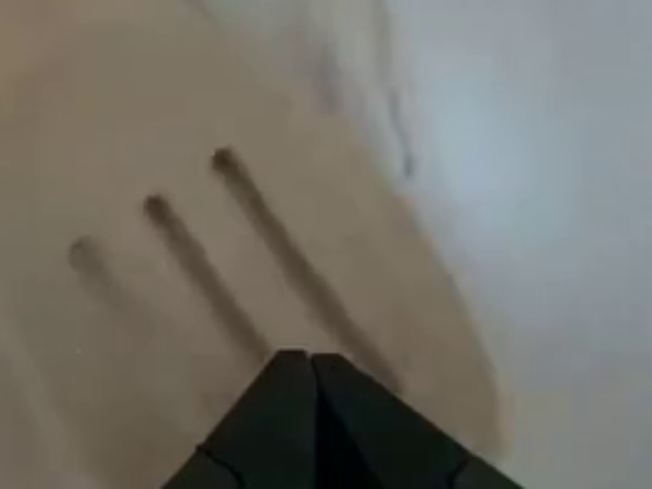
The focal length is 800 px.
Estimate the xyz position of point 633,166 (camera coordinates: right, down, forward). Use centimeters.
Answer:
(4.6, -1.2, 12.8)

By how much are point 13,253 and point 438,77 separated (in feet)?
0.234

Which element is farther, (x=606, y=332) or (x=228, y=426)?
(x=606, y=332)

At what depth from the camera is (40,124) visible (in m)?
0.121

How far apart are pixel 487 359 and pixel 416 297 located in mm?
15

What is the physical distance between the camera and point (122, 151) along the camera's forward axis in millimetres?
121

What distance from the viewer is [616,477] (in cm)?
12.6

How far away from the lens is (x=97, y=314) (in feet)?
0.395

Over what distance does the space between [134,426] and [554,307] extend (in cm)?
6.6

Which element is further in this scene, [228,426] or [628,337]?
[628,337]

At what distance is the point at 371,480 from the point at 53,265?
6.9 cm

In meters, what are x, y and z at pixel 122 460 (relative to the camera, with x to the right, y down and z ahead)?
(-0.031, 0.033, 0.120)

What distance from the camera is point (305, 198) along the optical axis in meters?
0.123

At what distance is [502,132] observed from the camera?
127 millimetres

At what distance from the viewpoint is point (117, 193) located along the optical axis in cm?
12.1

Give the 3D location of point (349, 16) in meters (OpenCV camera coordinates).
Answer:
(0.003, -0.036, 0.127)

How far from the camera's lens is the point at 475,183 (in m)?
0.127

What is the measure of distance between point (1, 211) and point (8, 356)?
2.3cm

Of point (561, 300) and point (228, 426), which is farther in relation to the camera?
point (561, 300)

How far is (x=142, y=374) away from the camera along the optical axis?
120 mm

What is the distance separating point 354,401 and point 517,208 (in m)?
0.053
